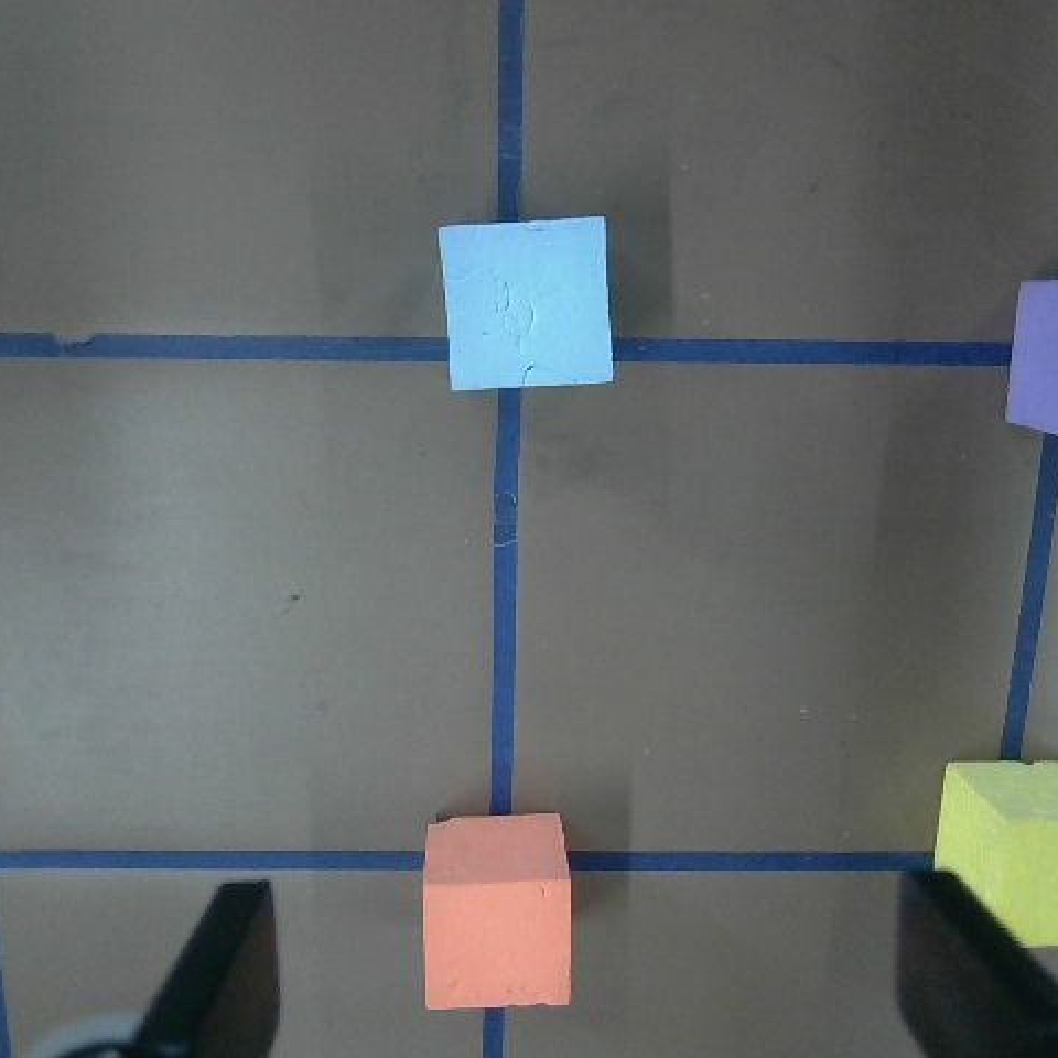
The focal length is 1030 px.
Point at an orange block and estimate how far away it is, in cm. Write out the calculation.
Pixel: (497, 913)
Opposite edges: (493, 815), (500, 1005)
Span in the image = sqrt((500 - 493)^2 + (1005 - 815)^2) = 190 px
Physical span ≈ 7.9 cm
Depth = focal length * physical span / span in the image = 1030 * 7.9 / 190 = 42.8 cm
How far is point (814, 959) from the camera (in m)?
0.50
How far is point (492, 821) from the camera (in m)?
0.47
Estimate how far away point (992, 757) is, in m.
0.48
